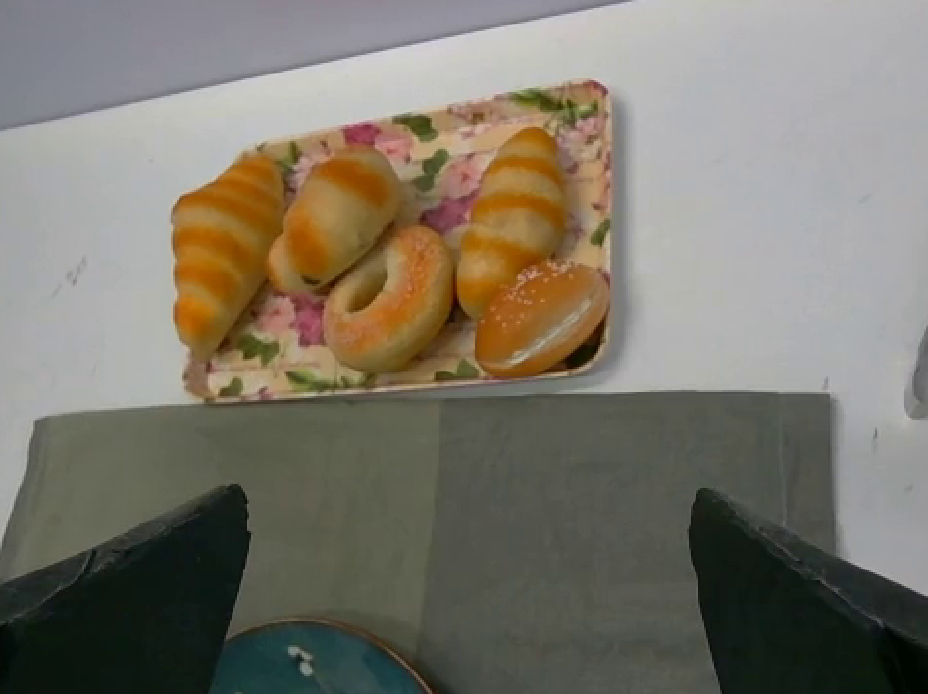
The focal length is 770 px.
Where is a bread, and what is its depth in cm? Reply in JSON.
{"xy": [226, 224], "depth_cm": 51.6}
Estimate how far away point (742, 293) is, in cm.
43.5
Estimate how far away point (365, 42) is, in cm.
60.3
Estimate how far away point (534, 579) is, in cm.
41.2
